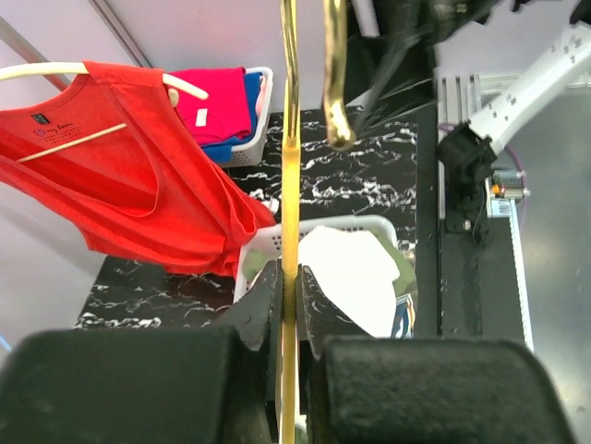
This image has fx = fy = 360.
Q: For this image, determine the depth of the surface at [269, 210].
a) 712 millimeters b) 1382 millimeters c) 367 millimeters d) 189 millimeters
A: a
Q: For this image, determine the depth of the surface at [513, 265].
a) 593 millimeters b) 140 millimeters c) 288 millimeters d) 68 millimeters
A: a
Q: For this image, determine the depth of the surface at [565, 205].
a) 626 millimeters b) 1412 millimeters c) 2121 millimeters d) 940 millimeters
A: a
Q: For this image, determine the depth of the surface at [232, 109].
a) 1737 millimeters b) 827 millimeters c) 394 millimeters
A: b
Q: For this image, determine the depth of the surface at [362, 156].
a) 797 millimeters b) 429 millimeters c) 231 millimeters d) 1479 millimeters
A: a
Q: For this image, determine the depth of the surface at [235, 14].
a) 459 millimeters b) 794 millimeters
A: b
